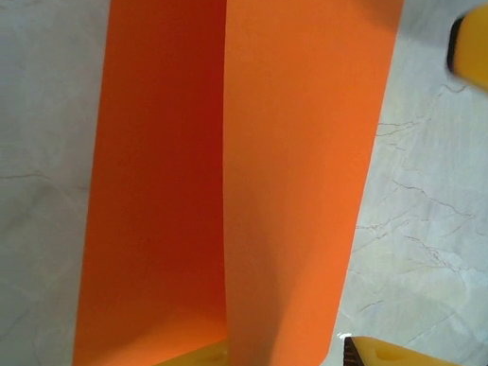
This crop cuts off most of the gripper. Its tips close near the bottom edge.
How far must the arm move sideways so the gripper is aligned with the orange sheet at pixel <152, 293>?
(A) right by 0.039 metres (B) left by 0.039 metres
(B) left by 0.039 metres
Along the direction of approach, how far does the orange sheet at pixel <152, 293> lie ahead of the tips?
0.012 metres
